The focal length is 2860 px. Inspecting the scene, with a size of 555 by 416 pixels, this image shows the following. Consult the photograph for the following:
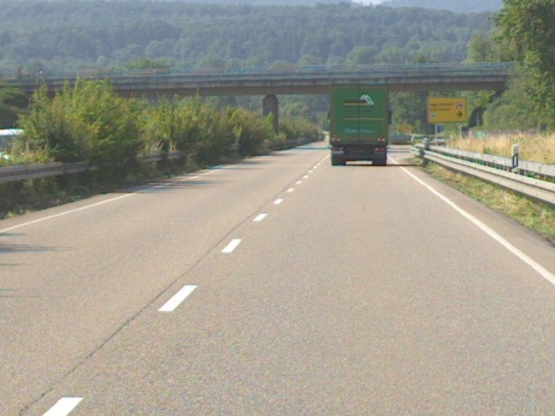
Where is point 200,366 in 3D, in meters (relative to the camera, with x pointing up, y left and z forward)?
(-1.00, 0.49, 18.28)

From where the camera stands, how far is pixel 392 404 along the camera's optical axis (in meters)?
15.8

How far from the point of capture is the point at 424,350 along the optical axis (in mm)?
19549

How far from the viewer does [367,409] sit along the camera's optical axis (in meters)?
15.6

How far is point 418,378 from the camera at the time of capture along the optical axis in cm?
1750

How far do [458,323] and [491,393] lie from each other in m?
5.88

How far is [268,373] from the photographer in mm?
17719

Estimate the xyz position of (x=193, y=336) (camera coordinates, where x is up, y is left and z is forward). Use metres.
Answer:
(-0.92, 0.61, 20.85)

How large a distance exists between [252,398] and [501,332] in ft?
17.8

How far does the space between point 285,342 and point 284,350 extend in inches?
34.4

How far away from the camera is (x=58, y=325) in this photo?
22.0 metres

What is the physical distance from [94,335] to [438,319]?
341cm

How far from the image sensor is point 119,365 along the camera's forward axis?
60.1 feet

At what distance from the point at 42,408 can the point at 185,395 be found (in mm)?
1088

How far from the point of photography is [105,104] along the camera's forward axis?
7337cm

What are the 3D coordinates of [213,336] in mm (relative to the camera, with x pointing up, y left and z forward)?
(-925, 462, 20855)

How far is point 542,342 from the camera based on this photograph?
20367mm

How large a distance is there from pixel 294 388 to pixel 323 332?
437cm
